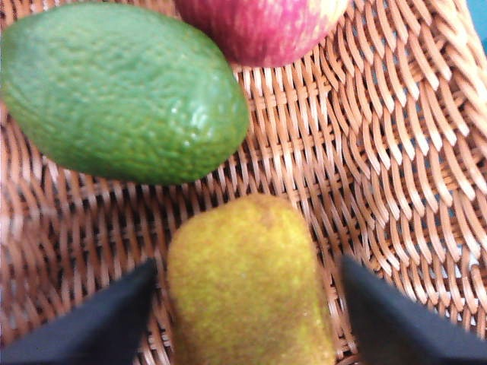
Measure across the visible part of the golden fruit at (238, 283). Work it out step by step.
Physical size ≈ 4.8 cm
Edge pixels: (169, 289), (321, 276)
Apparent size = √((321 − 169)² + (289 − 276)²) = 153 px
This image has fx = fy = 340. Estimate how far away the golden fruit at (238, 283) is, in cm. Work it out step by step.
Distance from the camera = focal length × physical size / apparent size = 340 × 4.8 / 153 = 10.7 cm
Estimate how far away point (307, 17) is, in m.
0.114
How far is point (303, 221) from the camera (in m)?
0.117
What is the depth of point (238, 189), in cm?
15.4
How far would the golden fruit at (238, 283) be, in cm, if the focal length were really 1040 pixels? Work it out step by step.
Distance from the camera = focal length × physical size / apparent size = 1040 × 4.8 / 153 = 32.6 cm
